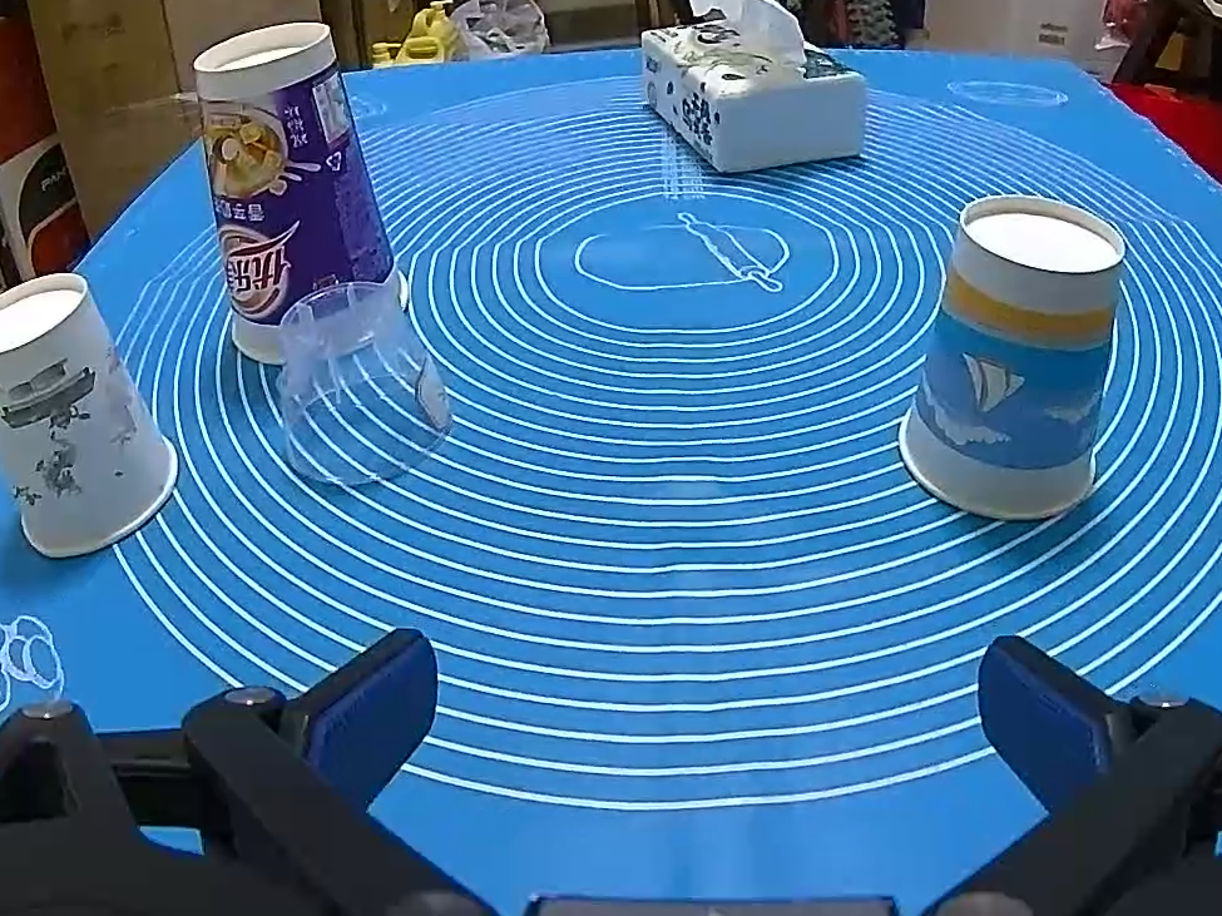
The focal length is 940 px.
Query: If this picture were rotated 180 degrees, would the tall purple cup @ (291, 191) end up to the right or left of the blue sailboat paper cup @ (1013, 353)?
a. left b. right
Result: b
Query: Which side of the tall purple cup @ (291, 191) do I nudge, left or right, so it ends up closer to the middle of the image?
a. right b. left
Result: b
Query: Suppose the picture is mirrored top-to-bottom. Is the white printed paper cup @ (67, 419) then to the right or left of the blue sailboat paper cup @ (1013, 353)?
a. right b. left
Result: b
